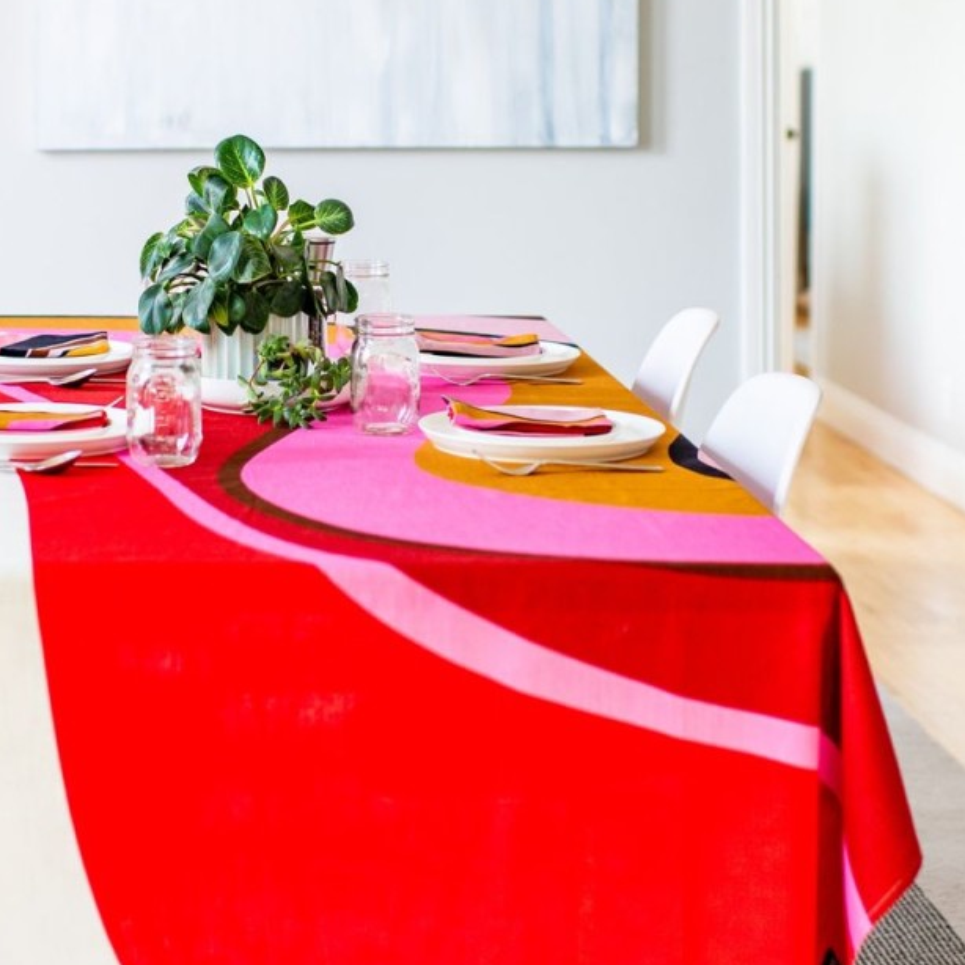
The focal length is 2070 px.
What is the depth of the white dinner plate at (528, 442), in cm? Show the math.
Edge pixels: (422, 435), (664, 435)
Actual span ≈ 25.5 cm
Span in pixels = 664 − 422 = 242 px
Depth = focal length × actual span ÷ span in pixels = 2070 × 25.5 ÷ 242 = 218.1 cm
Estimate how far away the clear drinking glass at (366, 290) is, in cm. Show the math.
Edge pixels: (366, 259), (366, 315)
Actual span ≈ 7.7 cm
Span in pixels = 315 − 259 = 56 px
Depth = focal length × actual span ÷ span in pixels = 2070 × 7.7 ÷ 56 = 284.6 cm
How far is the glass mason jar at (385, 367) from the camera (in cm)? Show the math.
Edge pixels: (385, 313), (385, 435)
Actual span ≈ 14.1 cm
Span in pixels = 435 − 313 = 122 px
Depth = focal length × actual span ÷ span in pixels = 2070 × 14.1 ÷ 122 = 239.2 cm
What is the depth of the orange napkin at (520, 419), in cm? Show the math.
Edge pixels: (448, 414), (613, 427)
Actual span ≈ 18.6 cm
Span in pixels = √((613 − 448)² + (427 − 414)²) = 166 px
Depth = focal length × actual span ÷ span in pixels = 2070 × 18.6 ÷ 166 = 231.9 cm
